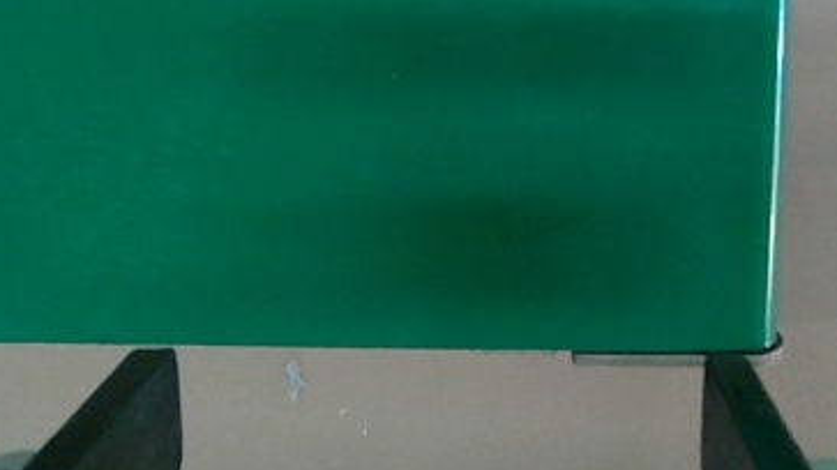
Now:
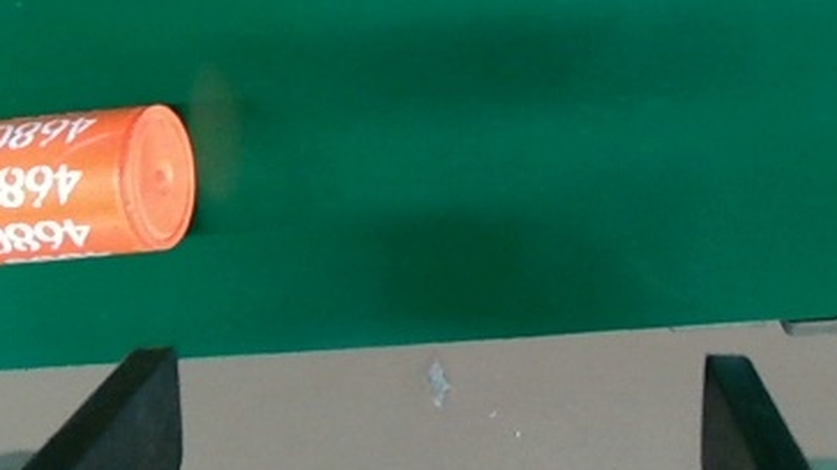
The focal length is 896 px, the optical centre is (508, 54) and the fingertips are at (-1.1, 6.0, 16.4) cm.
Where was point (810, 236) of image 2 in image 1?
[598, 277]
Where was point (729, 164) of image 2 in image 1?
[530, 209]
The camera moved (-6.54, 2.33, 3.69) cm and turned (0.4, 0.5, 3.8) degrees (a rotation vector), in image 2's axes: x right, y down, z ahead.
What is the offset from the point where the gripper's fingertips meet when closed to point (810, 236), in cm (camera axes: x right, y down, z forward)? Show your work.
Same point in image 1: (598, 277)
Lens distortion: small
With the camera's turn undone = (598, 277) rotated by (-0.4, -0.5, -3.8) degrees = (605, 277)
Shift in x = 605 − 810 = -205 px
Pixels from centre = 605 − 508 = 97 px
Depth = (focal length × move right − pixels from centre × move ahead) ÷ shift = (896 × (-6.54) − 97 × 3.69) ÷ (-205) = (-5859.84 − 357.93) ÷ (-205) = -6217.77 ÷ (-205) = 30.3 cm
Right of the camera = (x − centre x) × depth ÷ focal length = (810 − 508) × 30.3 ÷ 896 = 10.2 cm
Down from the camera = (y − centre y) × depth ÷ focal length = (236 − 54) × 30.3 ÷ 896 = 6.2 cm
Offset = (right, down, depth) − fingertips = (10.2, 6.2, 30.3) − (-1.1, 6.0, 16.4) = (11.3, 0.2, 13.9) cm
If I closed now, would that point be between the fingertips? no
